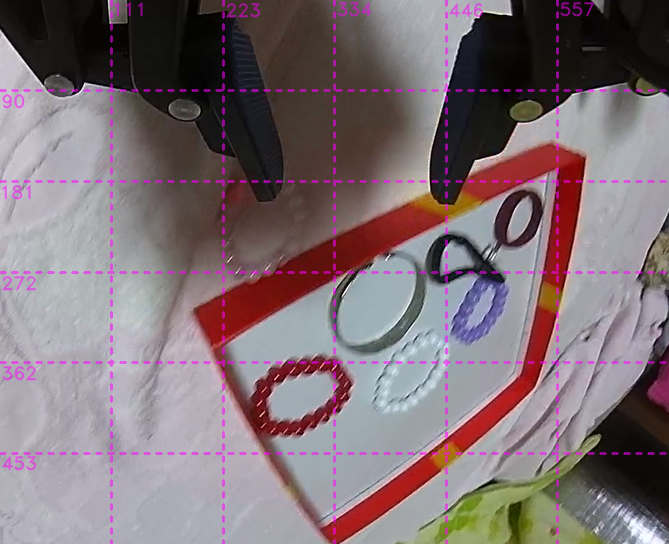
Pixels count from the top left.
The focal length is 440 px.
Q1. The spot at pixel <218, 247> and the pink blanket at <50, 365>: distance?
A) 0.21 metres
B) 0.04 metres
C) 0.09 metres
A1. C)

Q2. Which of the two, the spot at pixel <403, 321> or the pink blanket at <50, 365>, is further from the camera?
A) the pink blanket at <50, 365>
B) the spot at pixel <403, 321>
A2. B)

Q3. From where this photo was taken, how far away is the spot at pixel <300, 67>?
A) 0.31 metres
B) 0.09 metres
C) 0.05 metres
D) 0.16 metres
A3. D)

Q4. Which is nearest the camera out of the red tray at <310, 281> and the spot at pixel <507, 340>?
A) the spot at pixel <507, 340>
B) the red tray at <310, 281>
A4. B)

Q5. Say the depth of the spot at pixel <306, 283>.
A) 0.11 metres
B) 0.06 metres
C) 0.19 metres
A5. C)

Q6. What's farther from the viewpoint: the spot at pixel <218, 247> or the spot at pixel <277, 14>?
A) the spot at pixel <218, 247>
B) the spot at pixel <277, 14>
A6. A)

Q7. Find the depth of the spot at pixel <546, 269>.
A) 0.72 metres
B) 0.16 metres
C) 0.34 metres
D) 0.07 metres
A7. C)

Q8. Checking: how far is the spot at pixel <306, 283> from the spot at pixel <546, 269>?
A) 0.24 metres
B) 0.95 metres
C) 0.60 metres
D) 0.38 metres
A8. A)

